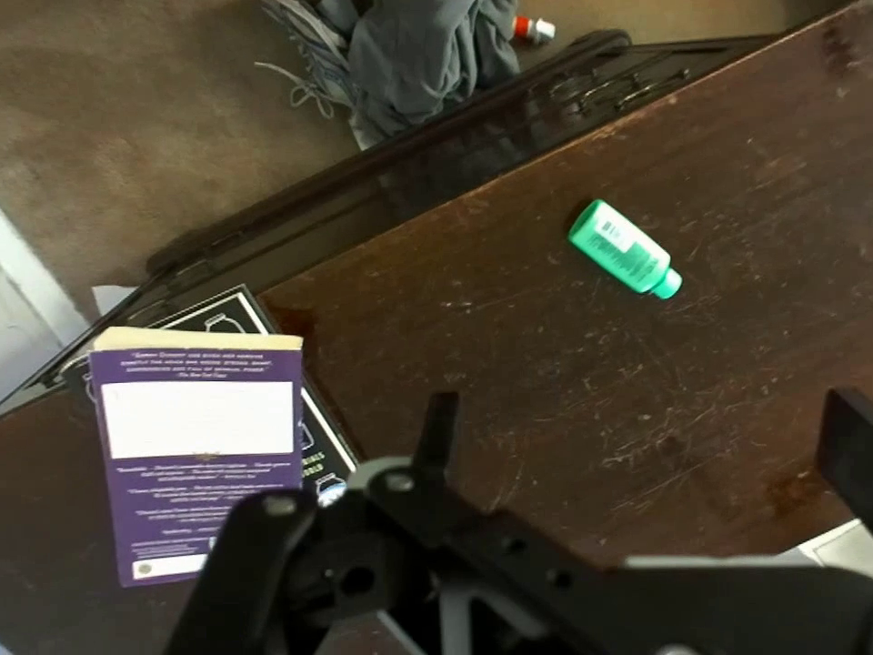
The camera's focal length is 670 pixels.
- Nudge the purple book at (171, 509) a little leftward in the picture: are the dark book at (320, 446) and the purple book at (171, 509) then closer together or further apart? Answer in JSON.
- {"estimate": "further apart"}
- Should a gripper that must stay clear of the purple book at (171, 509) avoid moving left from the green bottle at (620, 246), as seen by the camera? Answer in JSON.
- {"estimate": "yes"}
- Turn the image upside down: which of the purple book at (171, 509) or the green bottle at (620, 246) would now appear lower? Answer in JSON.
- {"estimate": "the green bottle"}
- Turn the image a quarter turn counterclockwise. Which of the dark book at (320, 446) or the green bottle at (620, 246) would then be further right? Answer in JSON.
- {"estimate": "the dark book"}
- From the viewpoint of someone looking back toward the camera, is the dark book at (320, 446) right of the green bottle at (620, 246)? Answer in JSON.
- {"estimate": "yes"}
